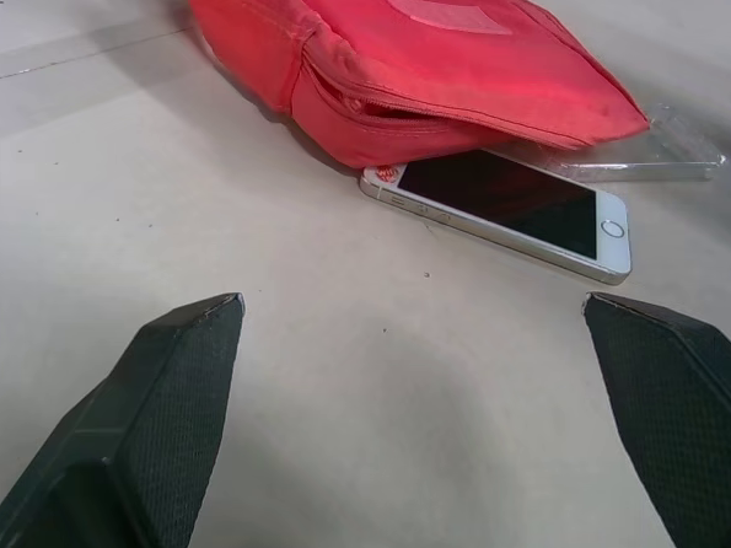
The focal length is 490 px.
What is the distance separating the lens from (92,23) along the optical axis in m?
0.264

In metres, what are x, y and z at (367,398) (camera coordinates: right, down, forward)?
(0.001, 0.037, 0.143)

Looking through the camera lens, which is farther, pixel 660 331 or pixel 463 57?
pixel 463 57

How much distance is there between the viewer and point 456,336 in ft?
0.543

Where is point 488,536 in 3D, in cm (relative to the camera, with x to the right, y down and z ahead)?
(3.2, 6.8, 12.3)

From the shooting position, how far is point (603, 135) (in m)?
0.234

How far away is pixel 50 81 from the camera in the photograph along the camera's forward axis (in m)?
0.223

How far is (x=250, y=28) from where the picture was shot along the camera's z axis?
212 mm

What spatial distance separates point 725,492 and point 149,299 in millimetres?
146

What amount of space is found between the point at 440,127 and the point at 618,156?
135mm

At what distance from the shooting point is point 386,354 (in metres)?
0.156

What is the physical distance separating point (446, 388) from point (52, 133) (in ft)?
0.608

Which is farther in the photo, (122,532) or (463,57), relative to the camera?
(463,57)

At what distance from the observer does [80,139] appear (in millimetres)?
198

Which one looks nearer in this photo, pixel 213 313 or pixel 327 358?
pixel 213 313

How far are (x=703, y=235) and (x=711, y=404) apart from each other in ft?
0.699

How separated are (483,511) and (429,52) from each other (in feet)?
0.595

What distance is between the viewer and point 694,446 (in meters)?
0.066

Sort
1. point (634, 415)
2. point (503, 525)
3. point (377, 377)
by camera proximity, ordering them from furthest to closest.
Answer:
point (377, 377) → point (503, 525) → point (634, 415)

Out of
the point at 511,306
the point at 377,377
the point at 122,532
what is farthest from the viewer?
the point at 511,306

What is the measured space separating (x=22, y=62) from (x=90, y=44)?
34 mm

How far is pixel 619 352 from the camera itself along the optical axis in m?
0.085

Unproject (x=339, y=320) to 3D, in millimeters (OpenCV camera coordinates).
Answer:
(-9, 15, 161)
